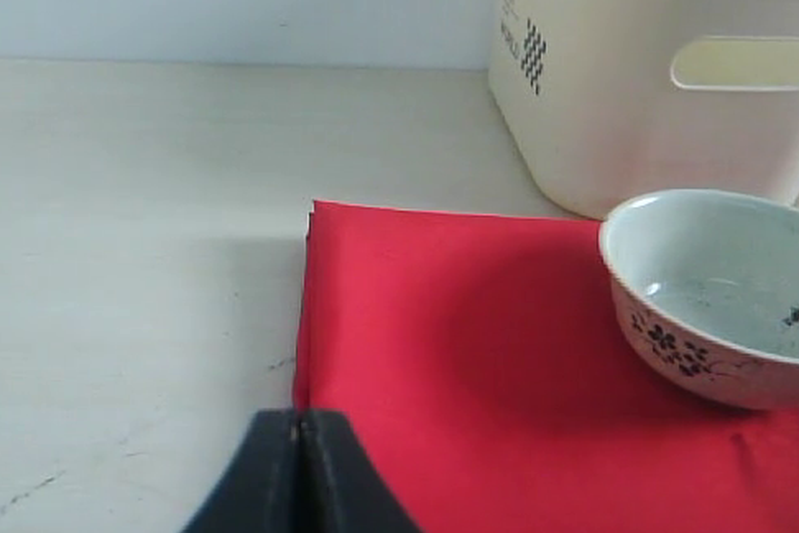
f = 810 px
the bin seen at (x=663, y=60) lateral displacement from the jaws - Right 18.1 centimetres
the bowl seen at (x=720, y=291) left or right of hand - Right
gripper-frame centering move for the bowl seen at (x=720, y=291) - Right 19.3 centimetres, down 7.7 centimetres
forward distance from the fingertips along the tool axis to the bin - 31.5 centimetres
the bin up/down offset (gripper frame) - Up 1.9 centimetres
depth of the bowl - 37.6 centimetres
